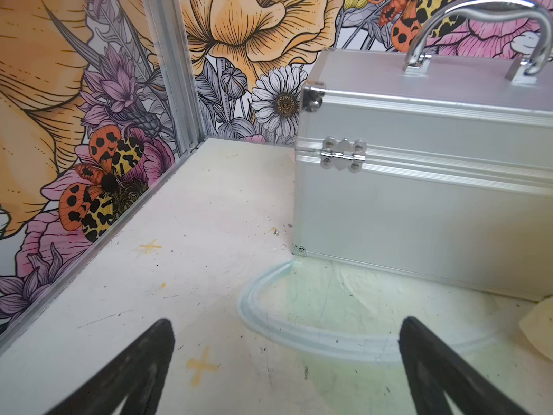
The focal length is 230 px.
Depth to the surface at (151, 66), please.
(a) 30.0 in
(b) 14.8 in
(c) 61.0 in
b
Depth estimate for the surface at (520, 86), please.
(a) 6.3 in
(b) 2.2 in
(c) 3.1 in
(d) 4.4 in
a
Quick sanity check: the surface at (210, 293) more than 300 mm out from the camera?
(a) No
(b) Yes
a
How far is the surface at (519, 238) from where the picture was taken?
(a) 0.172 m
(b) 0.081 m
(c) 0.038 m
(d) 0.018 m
a
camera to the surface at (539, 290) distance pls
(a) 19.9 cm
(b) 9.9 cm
a
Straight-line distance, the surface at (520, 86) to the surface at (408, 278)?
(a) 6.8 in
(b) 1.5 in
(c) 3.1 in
a
